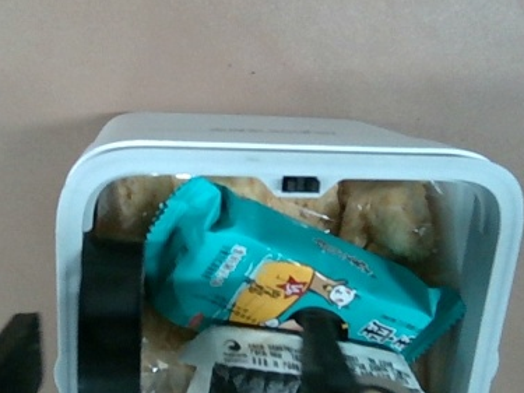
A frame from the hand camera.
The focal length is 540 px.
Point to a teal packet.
x=299, y=283
